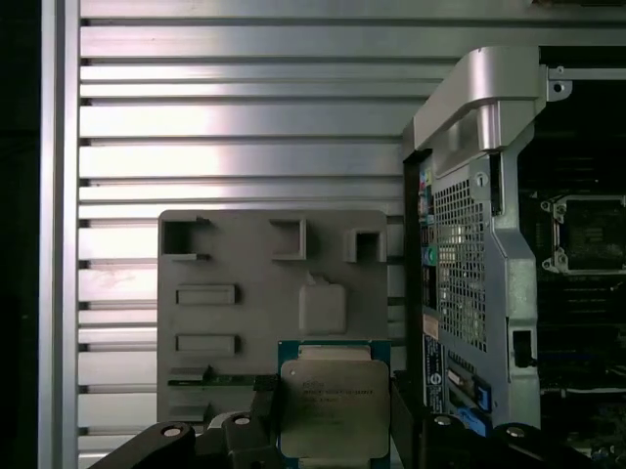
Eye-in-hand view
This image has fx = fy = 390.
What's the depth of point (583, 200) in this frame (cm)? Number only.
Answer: 36.3
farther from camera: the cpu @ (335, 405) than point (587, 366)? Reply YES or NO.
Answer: NO
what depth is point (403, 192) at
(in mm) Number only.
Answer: 369
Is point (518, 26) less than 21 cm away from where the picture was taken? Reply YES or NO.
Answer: NO
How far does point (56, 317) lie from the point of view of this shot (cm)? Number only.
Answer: 37.0
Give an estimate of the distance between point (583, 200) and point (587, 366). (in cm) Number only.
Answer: 15.1
